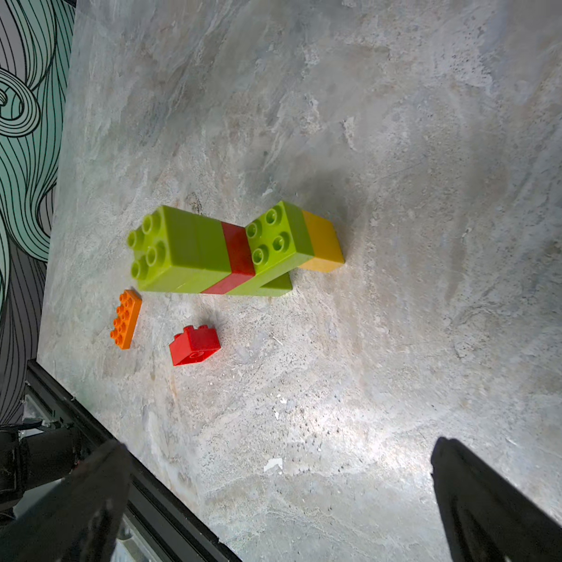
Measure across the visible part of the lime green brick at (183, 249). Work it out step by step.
True size ≈ 5.3 cm
Edges: (130, 247), (227, 251)
Size in pixels = sqrt((227 - 130)^2 + (251 - 247)^2) = 97 px
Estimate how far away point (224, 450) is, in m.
0.28
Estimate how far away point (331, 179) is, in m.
0.22
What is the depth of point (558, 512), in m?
0.14
